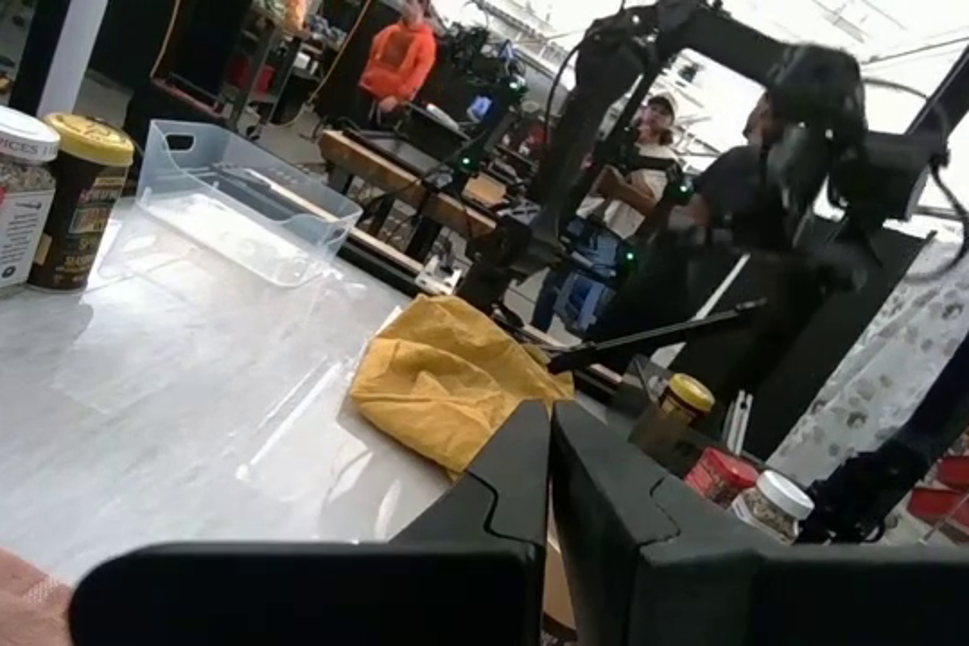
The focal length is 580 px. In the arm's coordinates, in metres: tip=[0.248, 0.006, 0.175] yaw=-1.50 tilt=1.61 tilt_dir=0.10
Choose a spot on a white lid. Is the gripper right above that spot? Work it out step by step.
White lid: at (779, 490)
Where the gripper would land: below the picture
Error right in the picture ~ 0.290 m
Error up in the picture ~ 0.310 m
Picture right, in the arm's axes = (cos(yaw), sin(yaw)) = (cos(-1.50), sin(-1.50)) = (0.071, -0.997)
Picture up, in the arm's axes = (-sin(yaw), cos(yaw)) = (0.997, 0.071)
Move = error right * picture right + error up * picture up = 0.290 * (0.071, -0.997) + 0.310 * (0.997, 0.071) = (0.330, -0.267) m
Goal = tip + move = (0.248, 0.006) + (0.330, -0.267) = (0.578, -0.261) m
Length of the move = sqrt(0.330**2 + (-0.267)**2) = 0.424 m
Lined up (within 0.02 m)? 0.424 >= 0.02, so no
